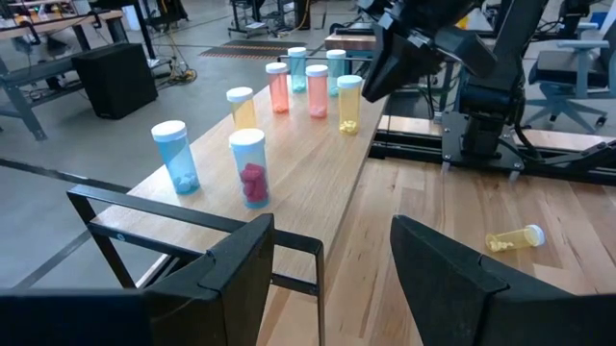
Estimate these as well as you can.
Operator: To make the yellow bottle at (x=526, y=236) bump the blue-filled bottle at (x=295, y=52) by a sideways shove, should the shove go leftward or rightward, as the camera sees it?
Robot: leftward
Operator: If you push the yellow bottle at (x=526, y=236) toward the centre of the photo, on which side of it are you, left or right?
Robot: right
